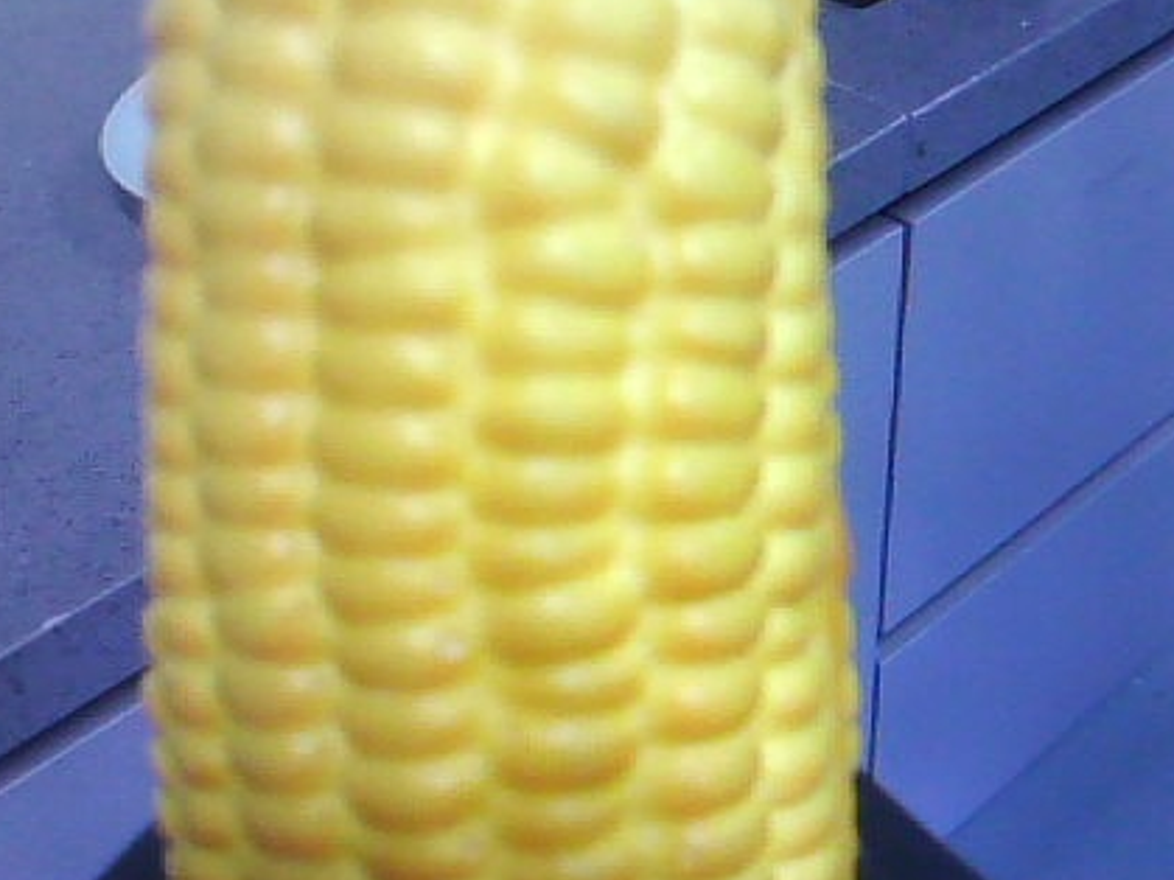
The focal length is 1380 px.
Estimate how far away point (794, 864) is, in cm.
8.4
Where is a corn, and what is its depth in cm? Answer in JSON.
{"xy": [505, 690], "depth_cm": 7.6}
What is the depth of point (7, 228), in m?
0.676
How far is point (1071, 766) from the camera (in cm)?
132.5
